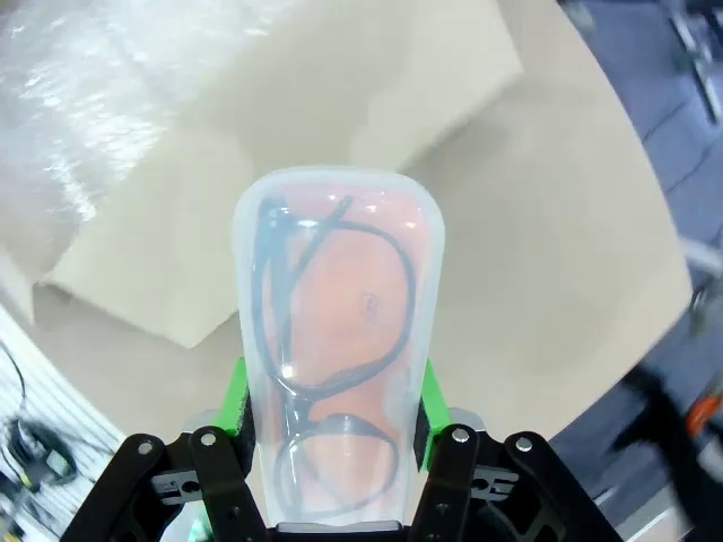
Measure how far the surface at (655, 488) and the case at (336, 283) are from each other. 298 centimetres.
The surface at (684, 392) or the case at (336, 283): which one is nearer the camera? The case at (336, 283).
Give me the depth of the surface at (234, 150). 21 centimetres.
